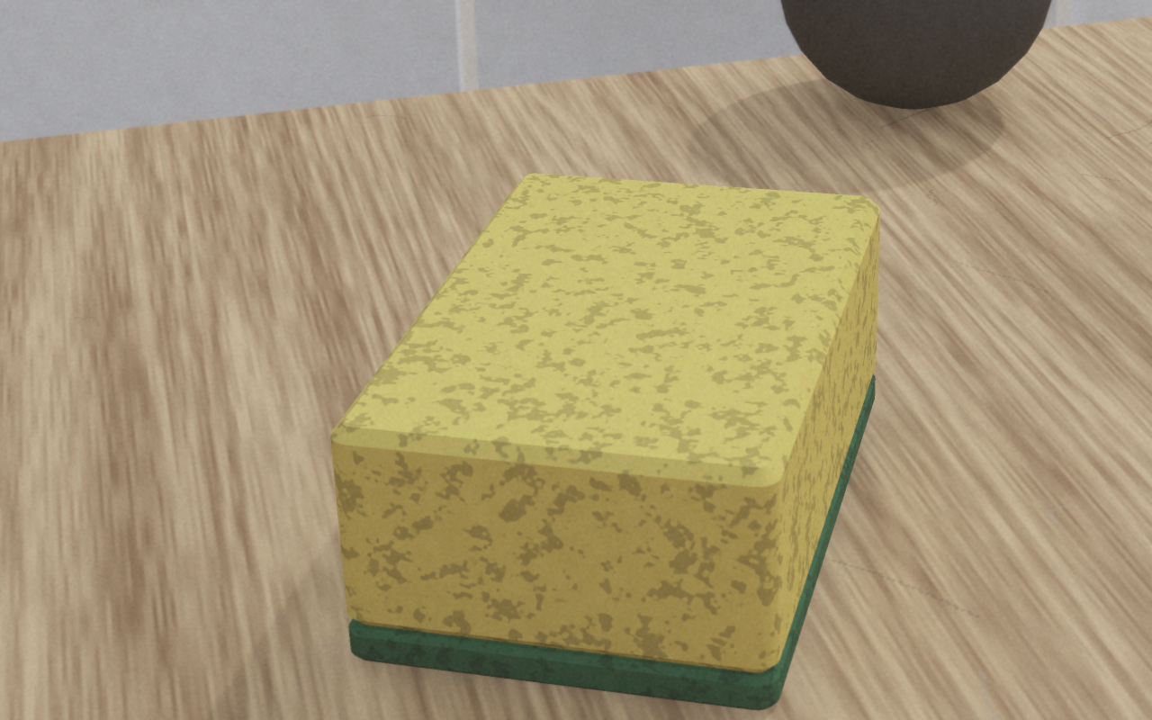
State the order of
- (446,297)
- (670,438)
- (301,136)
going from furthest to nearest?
(301,136) > (446,297) > (670,438)

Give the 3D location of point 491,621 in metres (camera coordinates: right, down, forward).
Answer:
(-0.013, 0.039, 0.336)

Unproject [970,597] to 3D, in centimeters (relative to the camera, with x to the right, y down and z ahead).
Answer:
(6.3, 3.8, 35.7)

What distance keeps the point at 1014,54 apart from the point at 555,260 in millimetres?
192

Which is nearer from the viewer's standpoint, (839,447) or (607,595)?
(607,595)

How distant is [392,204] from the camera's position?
50.9 centimetres

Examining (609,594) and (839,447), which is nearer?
(609,594)

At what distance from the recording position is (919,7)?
51.2 centimetres

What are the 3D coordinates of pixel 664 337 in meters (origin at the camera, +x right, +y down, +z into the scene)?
(0.014, -0.004, 0.352)

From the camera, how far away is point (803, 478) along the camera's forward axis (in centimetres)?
33.6

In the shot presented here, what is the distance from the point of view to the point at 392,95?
284.7 cm

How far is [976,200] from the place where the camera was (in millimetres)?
500

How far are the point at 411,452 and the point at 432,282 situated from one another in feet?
0.486

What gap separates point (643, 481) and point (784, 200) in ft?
0.319

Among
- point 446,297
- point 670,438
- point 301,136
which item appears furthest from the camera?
point 301,136

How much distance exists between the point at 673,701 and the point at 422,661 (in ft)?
0.128

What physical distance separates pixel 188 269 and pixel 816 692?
0.200 meters

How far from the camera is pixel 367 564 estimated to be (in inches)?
13.28

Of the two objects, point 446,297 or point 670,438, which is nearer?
point 670,438

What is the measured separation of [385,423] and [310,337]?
123 mm

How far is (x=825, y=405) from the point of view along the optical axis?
0.353 meters

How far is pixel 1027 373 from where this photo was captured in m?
0.425

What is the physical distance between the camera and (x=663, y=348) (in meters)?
0.348
